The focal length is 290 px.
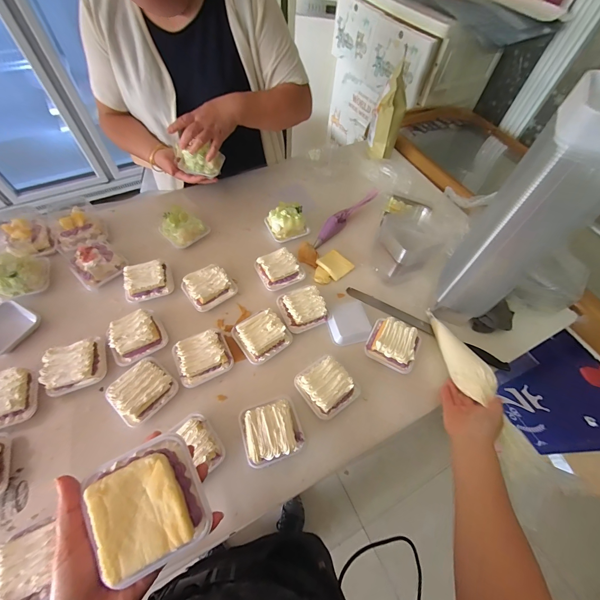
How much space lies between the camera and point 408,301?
27.25 inches

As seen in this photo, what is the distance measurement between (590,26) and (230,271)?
1.450m

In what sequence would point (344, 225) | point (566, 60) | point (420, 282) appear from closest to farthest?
point (420, 282) → point (344, 225) → point (566, 60)

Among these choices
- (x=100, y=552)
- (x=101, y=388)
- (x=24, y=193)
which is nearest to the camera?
(x=100, y=552)

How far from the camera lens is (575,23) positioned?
3.279ft

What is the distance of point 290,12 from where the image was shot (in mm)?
1546

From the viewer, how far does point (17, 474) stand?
0.481 metres

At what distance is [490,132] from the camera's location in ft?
4.345

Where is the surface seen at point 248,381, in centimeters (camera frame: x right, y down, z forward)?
(-10.1, 15.8, 57.8)

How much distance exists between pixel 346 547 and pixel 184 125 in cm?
152.4

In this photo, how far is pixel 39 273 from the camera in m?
0.641

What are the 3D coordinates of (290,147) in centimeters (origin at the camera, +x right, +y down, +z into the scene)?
(-6.8, -109.8, 211.1)

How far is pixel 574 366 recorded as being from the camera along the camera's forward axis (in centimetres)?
77.0

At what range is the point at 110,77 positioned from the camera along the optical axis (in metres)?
0.730

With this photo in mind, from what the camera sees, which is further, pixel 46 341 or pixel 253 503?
pixel 46 341

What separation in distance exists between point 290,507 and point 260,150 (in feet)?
4.382

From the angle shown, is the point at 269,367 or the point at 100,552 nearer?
the point at 100,552

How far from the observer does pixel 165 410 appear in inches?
21.01

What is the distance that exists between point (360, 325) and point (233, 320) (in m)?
0.274

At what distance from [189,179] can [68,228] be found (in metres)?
0.301

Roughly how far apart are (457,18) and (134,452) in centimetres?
153.1

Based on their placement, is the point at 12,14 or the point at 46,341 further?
the point at 12,14

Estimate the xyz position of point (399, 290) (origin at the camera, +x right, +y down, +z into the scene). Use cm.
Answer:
(23.8, -2.4, 70.8)
